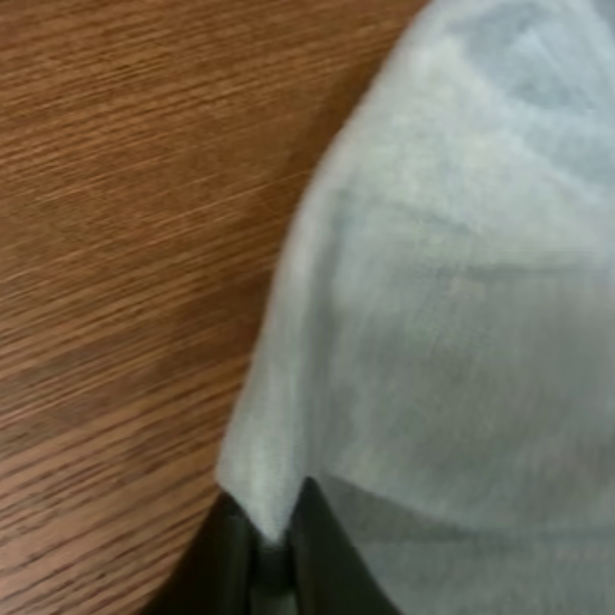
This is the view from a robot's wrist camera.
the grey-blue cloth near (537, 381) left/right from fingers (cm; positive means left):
-5.4
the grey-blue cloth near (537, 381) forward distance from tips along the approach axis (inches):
1.0
